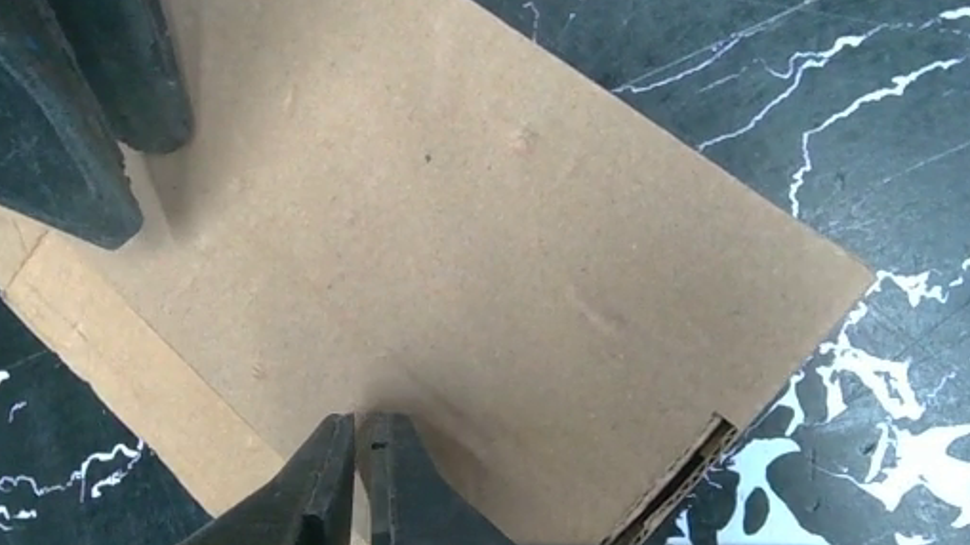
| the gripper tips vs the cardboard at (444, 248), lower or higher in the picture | lower |
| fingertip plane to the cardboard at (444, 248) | 23 millimetres |
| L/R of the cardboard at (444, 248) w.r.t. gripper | right |
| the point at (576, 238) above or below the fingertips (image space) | above |
